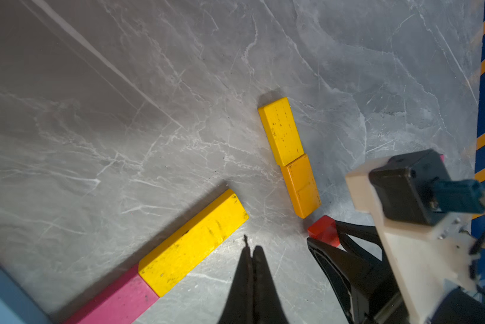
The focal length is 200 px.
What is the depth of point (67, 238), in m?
0.141
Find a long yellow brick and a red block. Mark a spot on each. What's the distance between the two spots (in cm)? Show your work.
Long yellow brick: at (166, 265), depth ≈ 15.9 cm
Red block: at (125, 299), depth ≈ 14.8 cm
Gap in the image plane ≈ 3.2 cm
Depth gap = 15.9 - 14.8 = 1.1 cm
Straight-line distance = √(gap in the image plane² + depth gap²) = √(3.2² + 1.1²) = 3.4 cm
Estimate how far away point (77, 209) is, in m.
0.142
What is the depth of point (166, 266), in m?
0.159
